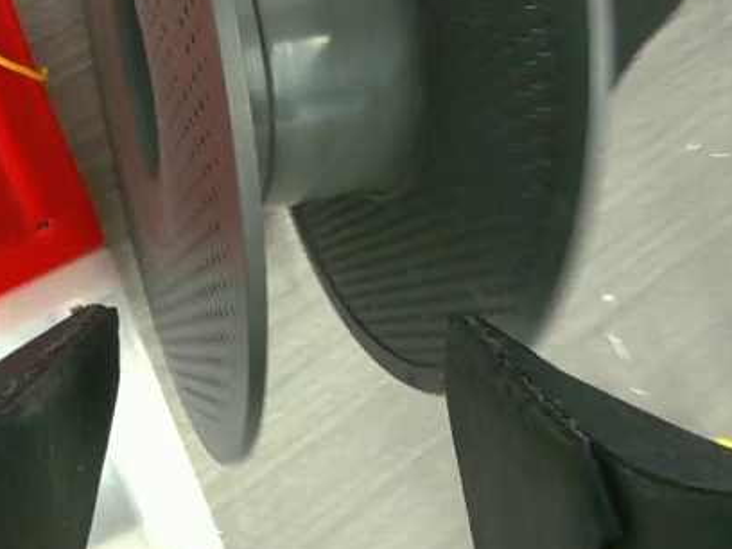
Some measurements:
**Question:** I wonder if point (722, 262) is further away from the camera than point (293, 160).
**Answer:** yes

**Question:** I wonder if point (422, 81) is further away from the camera than point (616, 239).
**Answer:** no

**Question:** I wonder if point (713, 264) is further away from the camera than point (616, 510).
**Answer:** yes

**Question:** Give the depth of point (325, 485) relative to the camera.
**Answer:** 337 millimetres

**Question:** Measure point (293, 160) to point (422, 81), straight line.
**Answer:** 36 millimetres

